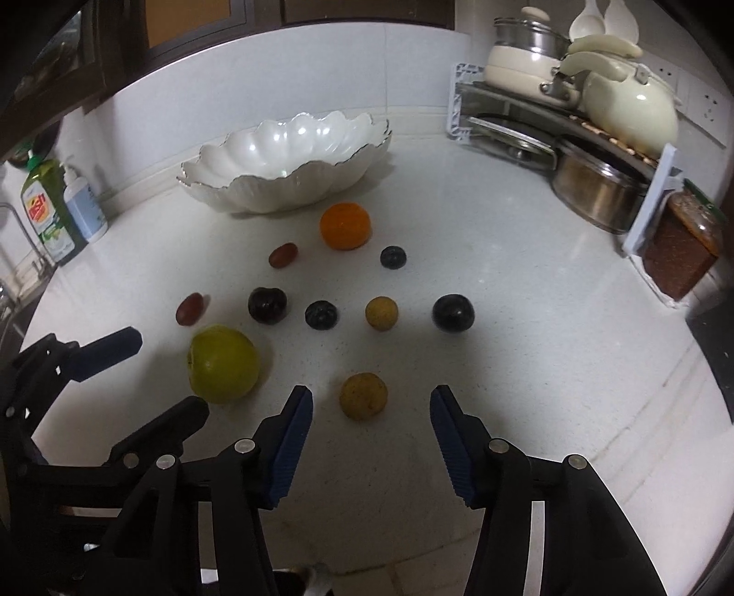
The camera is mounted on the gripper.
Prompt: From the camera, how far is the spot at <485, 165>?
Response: 389 mm

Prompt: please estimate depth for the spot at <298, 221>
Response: 287 mm

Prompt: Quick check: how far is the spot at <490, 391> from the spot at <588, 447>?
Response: 86 mm

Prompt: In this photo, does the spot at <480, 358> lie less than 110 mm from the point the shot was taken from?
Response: no

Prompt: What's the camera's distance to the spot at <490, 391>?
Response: 165 mm

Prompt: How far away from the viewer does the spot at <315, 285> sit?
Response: 225 mm

